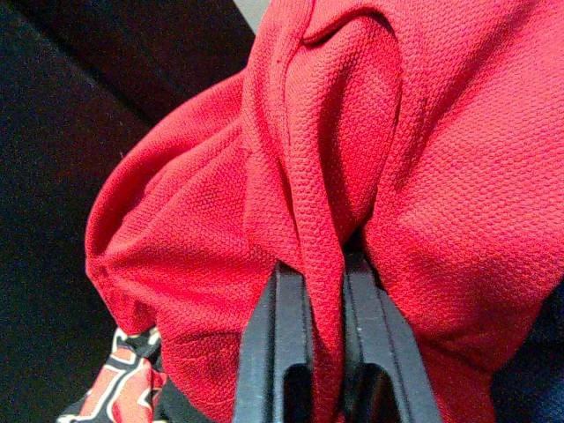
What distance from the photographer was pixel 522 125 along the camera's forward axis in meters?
0.07

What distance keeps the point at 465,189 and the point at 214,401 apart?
3.66 inches

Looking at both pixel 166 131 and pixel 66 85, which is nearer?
pixel 166 131

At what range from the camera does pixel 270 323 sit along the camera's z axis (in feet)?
0.24

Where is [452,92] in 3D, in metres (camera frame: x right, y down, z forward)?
(0.036, -0.024, 0.076)

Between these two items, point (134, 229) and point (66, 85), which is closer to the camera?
point (134, 229)

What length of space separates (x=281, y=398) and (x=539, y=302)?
0.05m

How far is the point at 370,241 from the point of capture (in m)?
0.09

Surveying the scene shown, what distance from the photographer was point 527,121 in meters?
0.07

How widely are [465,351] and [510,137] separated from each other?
53 millimetres

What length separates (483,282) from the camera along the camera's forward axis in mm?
73

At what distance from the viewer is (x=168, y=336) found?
108 millimetres

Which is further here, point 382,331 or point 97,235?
point 97,235

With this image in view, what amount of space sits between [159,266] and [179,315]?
0.056ft

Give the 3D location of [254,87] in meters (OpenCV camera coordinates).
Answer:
(-0.007, -0.031, 0.093)

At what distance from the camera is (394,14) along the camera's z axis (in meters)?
0.07

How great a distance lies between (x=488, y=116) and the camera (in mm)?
75
